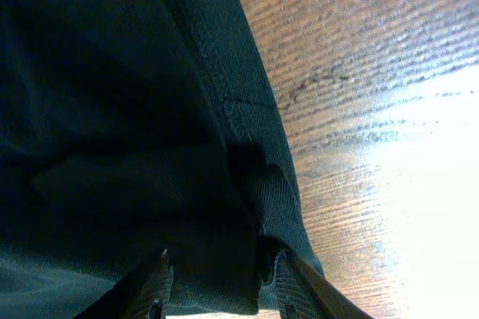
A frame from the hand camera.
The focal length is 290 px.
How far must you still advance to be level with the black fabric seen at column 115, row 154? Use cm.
4.3 cm
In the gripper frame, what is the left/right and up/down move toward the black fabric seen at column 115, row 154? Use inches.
1.9 in to the left, 0.8 in up
